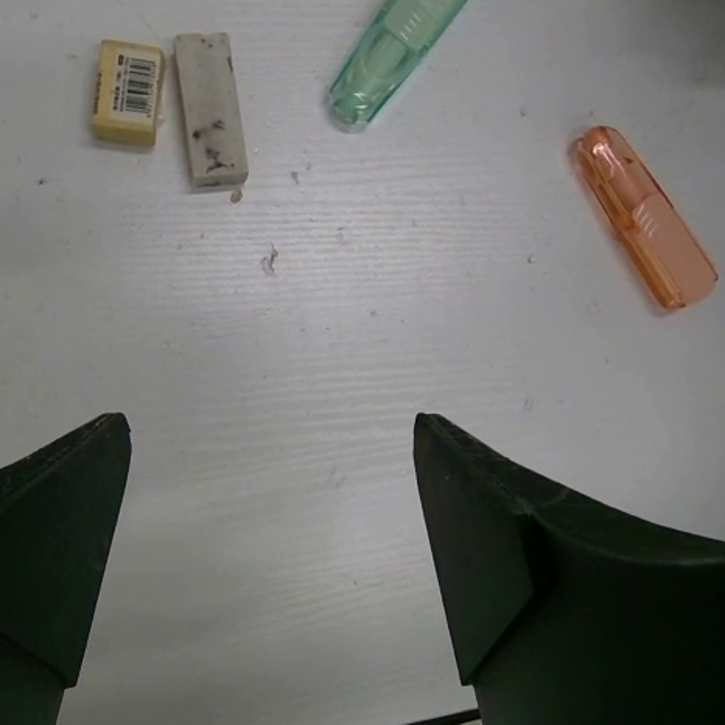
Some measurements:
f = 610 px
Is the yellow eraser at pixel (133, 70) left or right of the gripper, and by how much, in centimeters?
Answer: 5.0 cm left.
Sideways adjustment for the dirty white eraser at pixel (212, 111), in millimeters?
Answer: 22 mm left.
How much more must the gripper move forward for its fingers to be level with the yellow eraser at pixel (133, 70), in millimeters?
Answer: 134 mm.
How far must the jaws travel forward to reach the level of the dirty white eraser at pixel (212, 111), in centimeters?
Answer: 12.8 cm.
